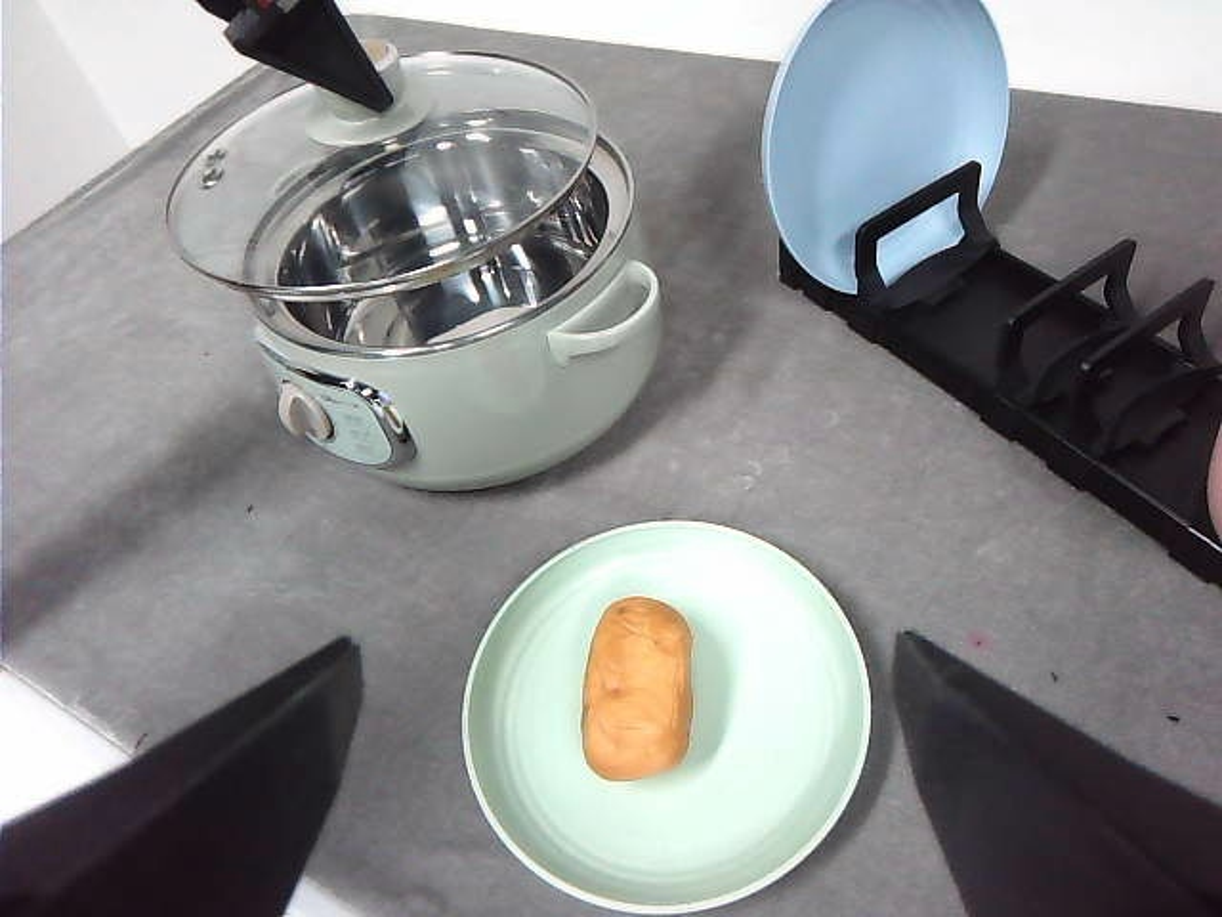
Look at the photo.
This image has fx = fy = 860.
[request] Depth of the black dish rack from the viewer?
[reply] About 58.1 cm.
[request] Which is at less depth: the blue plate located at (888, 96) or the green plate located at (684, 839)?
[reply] The green plate.
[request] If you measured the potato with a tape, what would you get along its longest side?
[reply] About 8.5 cm.
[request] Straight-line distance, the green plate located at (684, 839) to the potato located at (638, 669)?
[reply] About 7.9 cm.
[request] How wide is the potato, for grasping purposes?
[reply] About 4.9 cm.
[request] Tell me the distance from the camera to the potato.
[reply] About 40.1 cm.
